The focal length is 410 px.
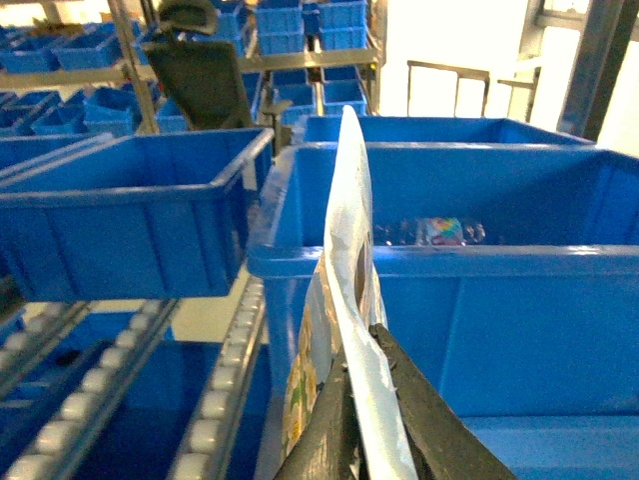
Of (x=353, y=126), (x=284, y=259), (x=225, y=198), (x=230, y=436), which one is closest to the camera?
(x=353, y=126)

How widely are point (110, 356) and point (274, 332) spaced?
0.984 ft

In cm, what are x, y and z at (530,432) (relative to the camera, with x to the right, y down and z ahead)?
(15.8, 14.6, 31.6)

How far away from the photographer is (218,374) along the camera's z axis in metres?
0.449

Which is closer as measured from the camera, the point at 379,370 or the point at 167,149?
the point at 379,370

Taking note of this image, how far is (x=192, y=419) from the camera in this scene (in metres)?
0.413

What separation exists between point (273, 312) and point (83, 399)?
0.283 m

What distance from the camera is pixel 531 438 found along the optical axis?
1.037ft

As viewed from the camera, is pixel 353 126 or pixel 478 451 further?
pixel 353 126

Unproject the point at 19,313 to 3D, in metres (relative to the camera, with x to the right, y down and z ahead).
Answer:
(-0.460, 0.098, 0.592)

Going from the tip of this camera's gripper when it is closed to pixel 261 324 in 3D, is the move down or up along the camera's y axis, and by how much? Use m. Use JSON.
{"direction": "down", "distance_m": 0.083}

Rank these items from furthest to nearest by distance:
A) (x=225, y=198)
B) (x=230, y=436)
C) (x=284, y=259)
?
(x=225, y=198)
(x=230, y=436)
(x=284, y=259)

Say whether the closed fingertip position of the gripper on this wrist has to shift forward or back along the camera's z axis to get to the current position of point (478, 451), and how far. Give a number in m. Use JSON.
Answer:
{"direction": "back", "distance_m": 0.036}

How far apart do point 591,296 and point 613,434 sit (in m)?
0.127

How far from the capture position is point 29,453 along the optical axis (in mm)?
375

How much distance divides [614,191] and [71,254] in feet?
2.481

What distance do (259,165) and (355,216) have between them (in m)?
0.665

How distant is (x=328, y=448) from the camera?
0.063 m

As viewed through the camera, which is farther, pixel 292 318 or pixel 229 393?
pixel 229 393

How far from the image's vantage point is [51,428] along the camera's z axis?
39.2cm

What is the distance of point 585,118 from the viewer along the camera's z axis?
695 millimetres

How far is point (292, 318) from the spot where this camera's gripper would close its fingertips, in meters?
0.187

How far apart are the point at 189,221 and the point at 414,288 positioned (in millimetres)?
359

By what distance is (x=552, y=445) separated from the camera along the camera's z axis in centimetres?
31.6

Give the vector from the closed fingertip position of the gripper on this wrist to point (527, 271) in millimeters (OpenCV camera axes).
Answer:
(118, -7, 158)

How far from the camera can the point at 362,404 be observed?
72mm

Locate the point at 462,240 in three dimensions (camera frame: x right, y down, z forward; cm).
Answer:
(17.7, -0.9, 53.8)
